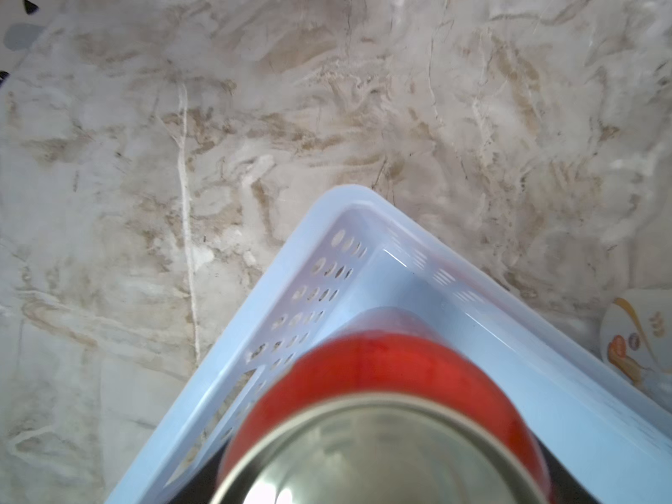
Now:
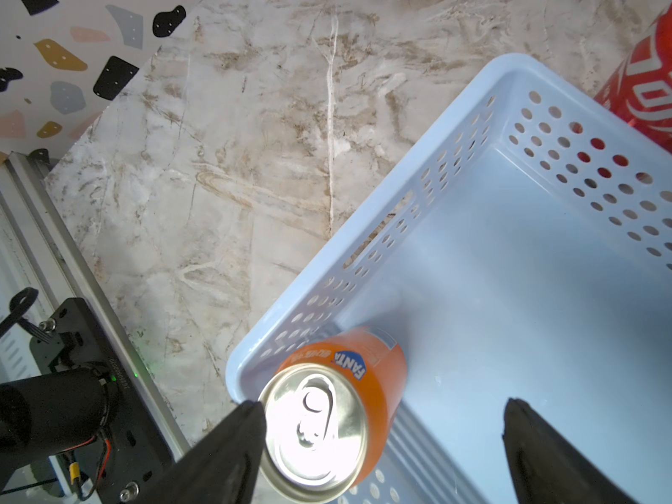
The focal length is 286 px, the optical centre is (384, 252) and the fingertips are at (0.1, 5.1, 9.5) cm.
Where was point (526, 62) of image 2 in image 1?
[365, 195]
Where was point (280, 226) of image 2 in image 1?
[134, 369]
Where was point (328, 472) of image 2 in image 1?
out of view
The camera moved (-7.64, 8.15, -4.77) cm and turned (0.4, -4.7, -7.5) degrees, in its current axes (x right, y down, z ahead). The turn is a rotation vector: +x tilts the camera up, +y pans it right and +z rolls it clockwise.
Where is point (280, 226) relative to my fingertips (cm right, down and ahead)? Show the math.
Same point in image 1: (134, 369)
Lens distortion: small
Corrected for the turn = (134, 369) rotated by (-0.4, 4.7, 7.5) degrees = (160, 333)
Parallax in x = 160 - 280 = -120 px
Pixels from centre = 160 - 384 = -224 px
Depth = (focal length · move right - pixels from centre · move ahead) / parallax = (286 · (-7.64) - (-224) · (-4.77)) / (-120) = (-2185.04 - 1068.48) / (-120) = -3253.52 / (-120) = 27.1 cm
Right of the camera ≈ -9.9 cm
Down from the camera ≈ -2.3 cm
From the fingertips = (right, down, depth) - fingertips = (-9.9, -2.3, 27.1) - (0.1, 5.1, 9.5) = (-10.0, -7.4, 17.6) cm
Between the fingers? no
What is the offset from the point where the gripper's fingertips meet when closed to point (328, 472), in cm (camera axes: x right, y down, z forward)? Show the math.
Same point in image 1: out of view, so can't triangulate
Depth ≈ 12.3 cm
Right of the camera ≈ -2.4 cm
Down from the camera ≈ 8.9 cm
From the fingertips = (right, down, depth) - fingertips = (-2.4, 8.9, 12.3) - (0.1, 5.1, 9.5) = (-2.5, 3.8, 2.8) cm
Between the fingers? no
